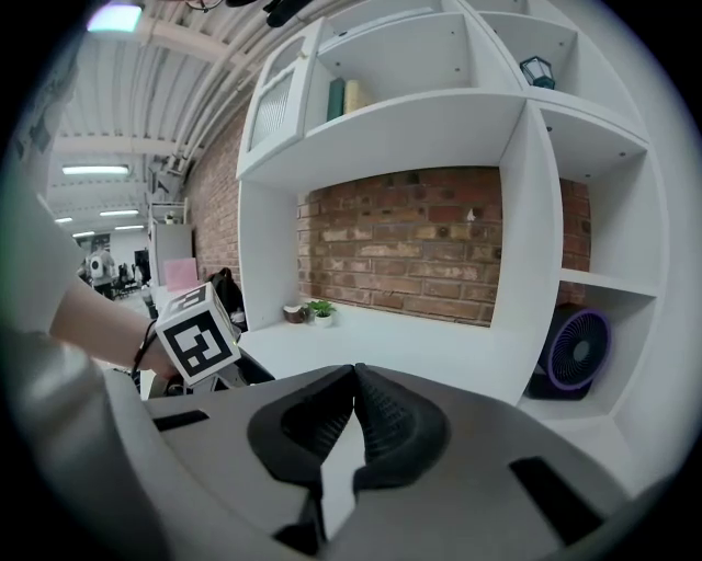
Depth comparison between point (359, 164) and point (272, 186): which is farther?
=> Point (272, 186)
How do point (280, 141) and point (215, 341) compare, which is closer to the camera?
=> Point (215, 341)
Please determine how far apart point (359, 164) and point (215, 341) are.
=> 50.5 centimeters
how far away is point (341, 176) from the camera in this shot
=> 49.1 centimeters
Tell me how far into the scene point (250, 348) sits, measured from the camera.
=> 43.1 centimeters
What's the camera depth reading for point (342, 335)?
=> 53.0 centimeters
